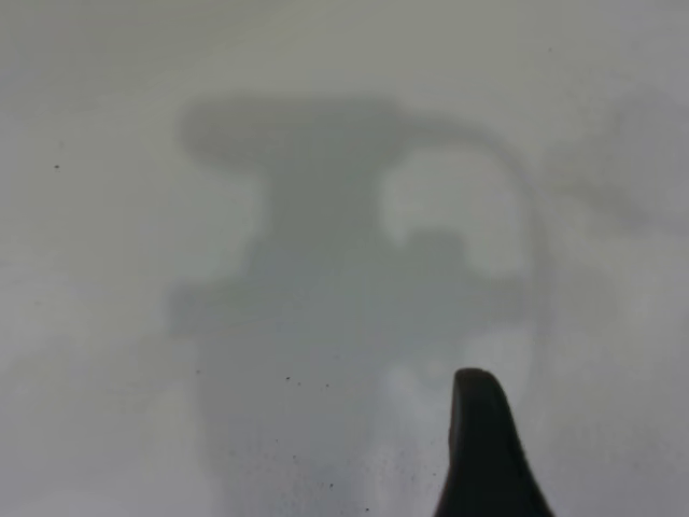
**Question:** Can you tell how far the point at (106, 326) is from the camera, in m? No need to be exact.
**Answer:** 0.29 m

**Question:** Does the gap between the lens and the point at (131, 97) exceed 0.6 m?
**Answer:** no

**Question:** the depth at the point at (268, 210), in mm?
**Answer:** 287 mm

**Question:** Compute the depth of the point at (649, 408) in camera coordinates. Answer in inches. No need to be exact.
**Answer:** 12 in

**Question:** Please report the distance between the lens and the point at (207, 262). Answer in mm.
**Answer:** 289 mm

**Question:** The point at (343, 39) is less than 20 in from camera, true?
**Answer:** yes

